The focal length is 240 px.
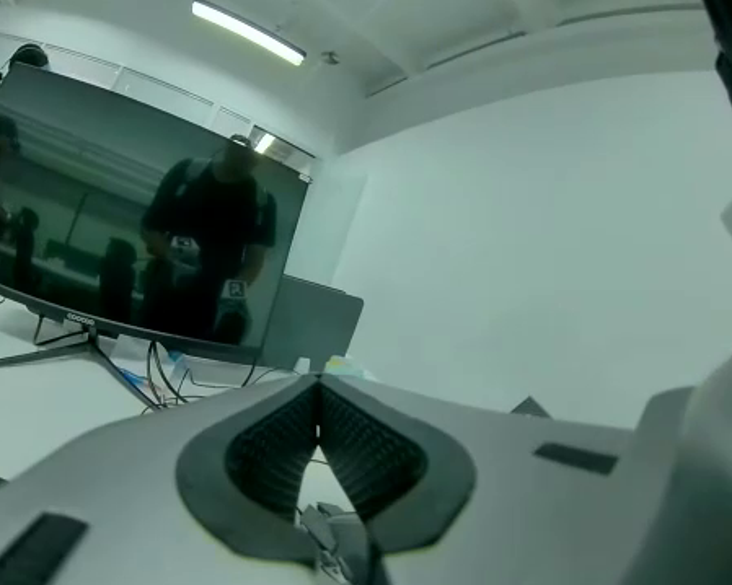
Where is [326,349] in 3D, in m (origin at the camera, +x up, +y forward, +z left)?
(-0.159, 0.672, 0.104)

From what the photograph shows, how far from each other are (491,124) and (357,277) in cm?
152.0

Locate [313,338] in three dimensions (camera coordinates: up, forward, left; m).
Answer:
(-0.122, 0.636, 0.134)

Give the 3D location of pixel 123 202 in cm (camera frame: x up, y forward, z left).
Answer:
(12.1, 23.4, 34.8)

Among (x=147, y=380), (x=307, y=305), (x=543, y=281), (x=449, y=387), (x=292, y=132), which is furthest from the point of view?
(x=292, y=132)

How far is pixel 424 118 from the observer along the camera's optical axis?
209.0cm

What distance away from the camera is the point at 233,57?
1.733m

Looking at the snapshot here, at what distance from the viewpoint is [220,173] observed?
324mm

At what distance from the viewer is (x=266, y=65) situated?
1.973 meters

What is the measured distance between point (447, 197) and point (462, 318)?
2.597 feet

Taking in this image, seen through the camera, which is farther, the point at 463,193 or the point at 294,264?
the point at 294,264

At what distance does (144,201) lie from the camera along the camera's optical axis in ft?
0.836

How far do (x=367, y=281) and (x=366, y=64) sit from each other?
108.25 inches

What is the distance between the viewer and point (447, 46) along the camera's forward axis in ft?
5.815

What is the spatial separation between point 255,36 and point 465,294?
2636 mm

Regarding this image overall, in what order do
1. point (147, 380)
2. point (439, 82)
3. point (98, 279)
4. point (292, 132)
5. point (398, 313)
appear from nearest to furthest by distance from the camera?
point (98, 279) < point (147, 380) < point (398, 313) < point (439, 82) < point (292, 132)

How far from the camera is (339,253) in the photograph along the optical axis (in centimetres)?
234.6

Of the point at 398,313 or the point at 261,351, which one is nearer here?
the point at 261,351

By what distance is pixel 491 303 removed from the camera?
128.7 centimetres

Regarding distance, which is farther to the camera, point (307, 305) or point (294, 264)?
point (294, 264)

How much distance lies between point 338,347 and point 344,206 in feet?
6.637

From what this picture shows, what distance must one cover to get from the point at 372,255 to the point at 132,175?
182.0 cm

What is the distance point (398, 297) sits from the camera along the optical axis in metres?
1.742
